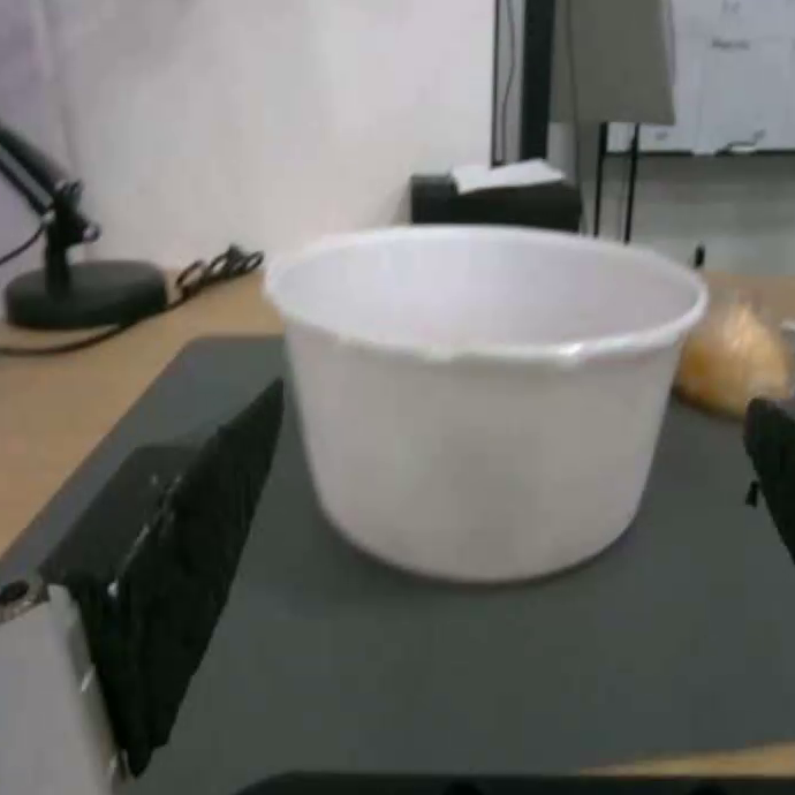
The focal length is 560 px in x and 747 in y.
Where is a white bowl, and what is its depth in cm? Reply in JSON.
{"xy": [482, 371], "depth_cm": 20.7}
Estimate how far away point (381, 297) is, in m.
0.389
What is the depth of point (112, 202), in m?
0.747
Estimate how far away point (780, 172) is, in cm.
292.2
